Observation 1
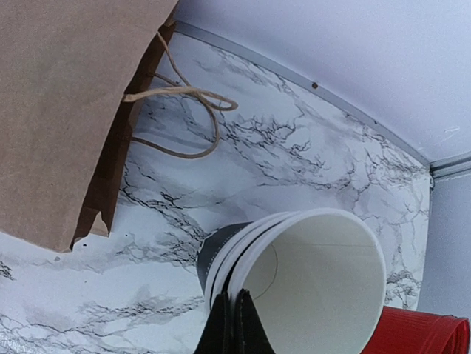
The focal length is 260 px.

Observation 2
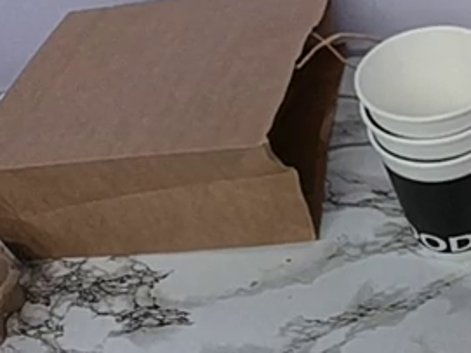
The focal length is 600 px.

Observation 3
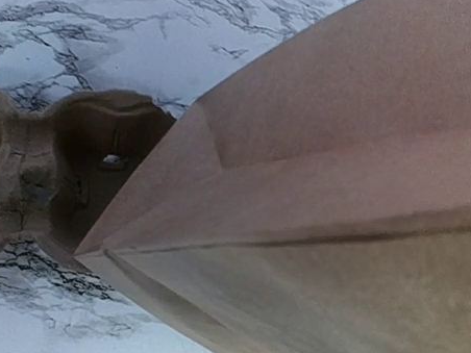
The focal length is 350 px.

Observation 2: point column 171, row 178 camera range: 0.433 metres
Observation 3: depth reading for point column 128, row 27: 0.266 metres
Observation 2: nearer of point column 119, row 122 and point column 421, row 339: point column 421, row 339
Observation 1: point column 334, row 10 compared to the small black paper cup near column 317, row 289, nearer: the small black paper cup near column 317, row 289
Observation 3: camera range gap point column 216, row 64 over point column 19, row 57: 0.071 metres
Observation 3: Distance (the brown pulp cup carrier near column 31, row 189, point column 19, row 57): 0.122 metres
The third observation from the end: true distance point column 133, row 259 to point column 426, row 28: 0.385 metres
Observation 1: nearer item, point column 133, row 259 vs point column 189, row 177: point column 133, row 259
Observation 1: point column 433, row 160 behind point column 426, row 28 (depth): 0.231 metres
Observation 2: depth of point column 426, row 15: 0.574 metres
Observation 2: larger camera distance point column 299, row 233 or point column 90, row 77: point column 90, row 77
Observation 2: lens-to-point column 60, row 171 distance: 0.450 metres
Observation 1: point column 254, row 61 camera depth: 0.303 metres
